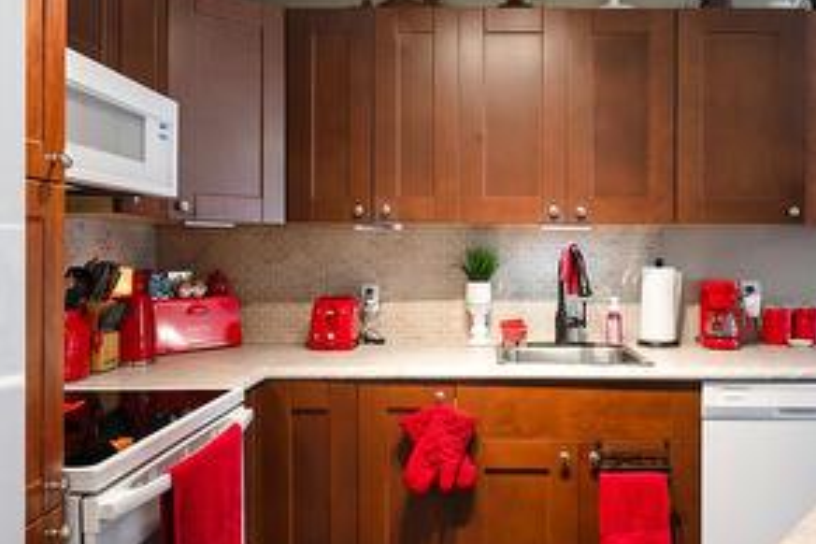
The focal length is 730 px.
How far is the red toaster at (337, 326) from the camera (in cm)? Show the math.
Endpoints: (308, 323), (362, 323)
True size ≈ 20.2 cm
Apparent size = 362 - 308 = 54 px
Depth = focal length * true size / apparent size = 730 * 20.2 / 54 = 273.1 cm
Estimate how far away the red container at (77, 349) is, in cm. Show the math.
Endpoints: (77, 309), (77, 380)
True size ≈ 20.0 cm
Apparent size = 380 - 309 = 71 px
Depth = focal length * true size / apparent size = 730 * 20.0 / 71 = 205.6 cm
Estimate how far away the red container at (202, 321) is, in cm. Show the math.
Endpoints: (152, 327), (242, 321)
True size ≈ 32.9 cm
Apparent size = sqrt((242 - 152)^2 + (327 - 321)^2) = 90 px
Depth = focal length * true size / apparent size = 730 * 32.9 / 90 = 266.9 cm
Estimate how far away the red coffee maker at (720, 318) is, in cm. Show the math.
Endpoints: (720, 279), (720, 349)
True size ≈ 27.4 cm
Apparent size = 349 - 279 = 70 px
Depth = focal length * true size / apparent size = 730 * 27.4 / 70 = 285.7 cm
